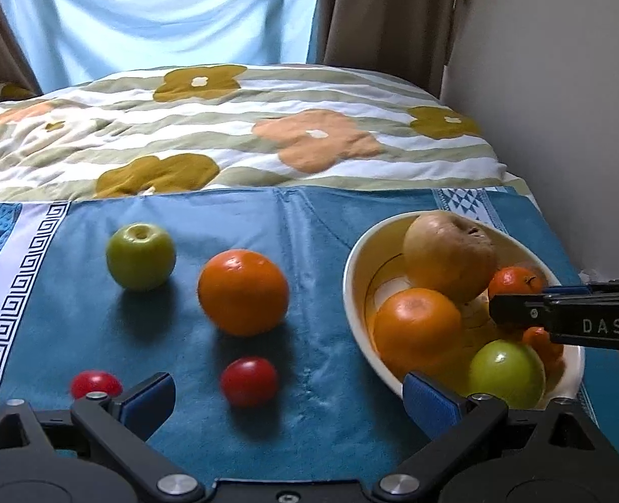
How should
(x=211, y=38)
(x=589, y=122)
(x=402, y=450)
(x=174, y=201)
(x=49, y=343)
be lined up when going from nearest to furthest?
1. (x=402, y=450)
2. (x=49, y=343)
3. (x=174, y=201)
4. (x=589, y=122)
5. (x=211, y=38)

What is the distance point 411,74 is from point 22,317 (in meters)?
1.51

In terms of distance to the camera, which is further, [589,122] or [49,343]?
[589,122]

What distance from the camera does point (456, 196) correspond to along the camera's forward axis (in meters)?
0.39

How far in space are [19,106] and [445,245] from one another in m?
1.34

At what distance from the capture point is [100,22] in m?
1.13

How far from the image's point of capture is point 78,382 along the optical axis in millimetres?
185

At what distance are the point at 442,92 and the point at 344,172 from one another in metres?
0.89

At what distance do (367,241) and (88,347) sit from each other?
8.68 inches

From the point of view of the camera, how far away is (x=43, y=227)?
31.0 centimetres

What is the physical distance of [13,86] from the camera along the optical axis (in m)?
1.10

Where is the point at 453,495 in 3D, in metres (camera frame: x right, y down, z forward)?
(0.026, 0.042, 0.053)

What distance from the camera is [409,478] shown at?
0.06 m

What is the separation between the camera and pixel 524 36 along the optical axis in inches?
33.38

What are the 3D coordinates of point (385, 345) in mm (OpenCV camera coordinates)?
(46, 55, 216)

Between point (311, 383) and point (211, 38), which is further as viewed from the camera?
point (211, 38)

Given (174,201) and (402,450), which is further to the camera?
(174,201)

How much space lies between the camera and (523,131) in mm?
957

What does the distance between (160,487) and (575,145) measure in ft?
3.47

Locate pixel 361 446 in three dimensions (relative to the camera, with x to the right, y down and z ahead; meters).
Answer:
(0.032, 0.113, 0.199)

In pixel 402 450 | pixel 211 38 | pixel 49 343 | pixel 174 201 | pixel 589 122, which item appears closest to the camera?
pixel 402 450

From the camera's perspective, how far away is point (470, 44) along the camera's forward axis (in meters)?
1.11

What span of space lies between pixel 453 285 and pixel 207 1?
4.802ft
